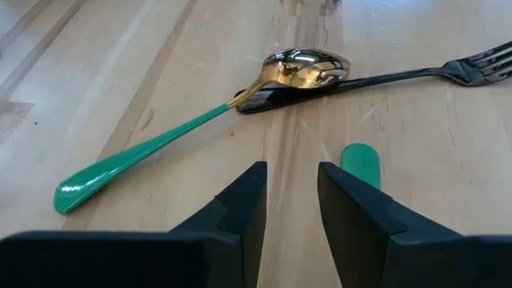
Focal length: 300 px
### If the image were rotated 180 degrees, which side would the green handle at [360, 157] be on, right or left? Answer in JSON.
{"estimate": "left"}

### If a marble started at the green handle and rolled straight toward the left edge of the photo, would it cross the photo's centre line? Answer in JSON.
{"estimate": "yes"}

